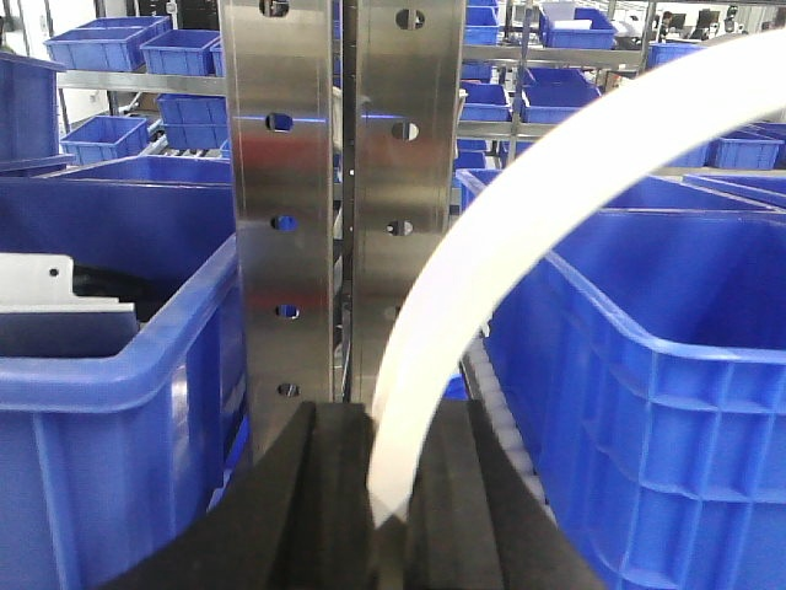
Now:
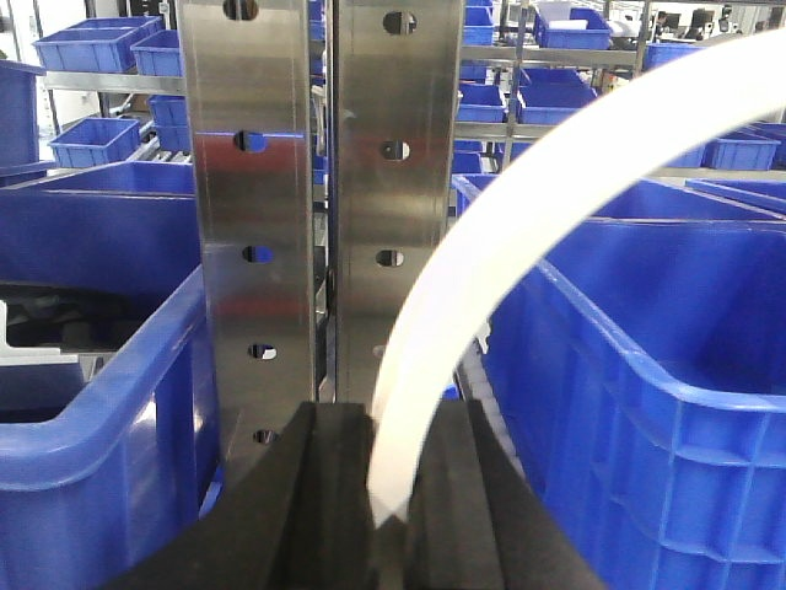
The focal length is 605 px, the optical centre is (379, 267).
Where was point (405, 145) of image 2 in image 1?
[414, 126]
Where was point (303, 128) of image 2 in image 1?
[326, 112]
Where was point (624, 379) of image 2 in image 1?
[609, 340]
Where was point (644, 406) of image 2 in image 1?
[626, 362]
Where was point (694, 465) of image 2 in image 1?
[668, 410]
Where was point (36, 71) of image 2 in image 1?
[56, 68]
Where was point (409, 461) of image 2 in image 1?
moved
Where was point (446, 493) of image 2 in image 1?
on the gripper
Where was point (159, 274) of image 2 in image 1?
[177, 260]
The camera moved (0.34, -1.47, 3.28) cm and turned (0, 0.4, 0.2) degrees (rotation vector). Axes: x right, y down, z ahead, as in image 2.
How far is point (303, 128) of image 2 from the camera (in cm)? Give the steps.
In image 1: (326, 112)
Lens distortion: small
Corrected for the turn = (326, 112) rotated by (0, -0.4, -0.2) degrees = (321, 112)
Parallax in x = 321 - 303 = 18 px
Pixels from centre = 321 - 379 = -58 px
Depth = (focal length × move right - pixels from centre × move ahead) / parallax = (605 × 0.34 - (-58) × 3.28) / 18 = (205.7 - (-190.24)) / 18 = 395.94 / 18 = 22.0 cm
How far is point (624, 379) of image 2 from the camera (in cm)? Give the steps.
In image 1: (609, 340)
Lens distortion: small
Corrected for the turn = (609, 340) rotated by (0, -0.4, -0.2) degrees = (604, 339)
Parallax in y = 339 - 379 = -40 px
Pixels from centre = 339 - 267 = 72 px
Depth = (focal length × move down - pixels from centre × move ahead) / parallax = (605 × (-1.47) - 72 × 3.28) / (-40) = (-889.35 - 236.16) / (-40) = -1125.51 / (-40) = 28.1 cm
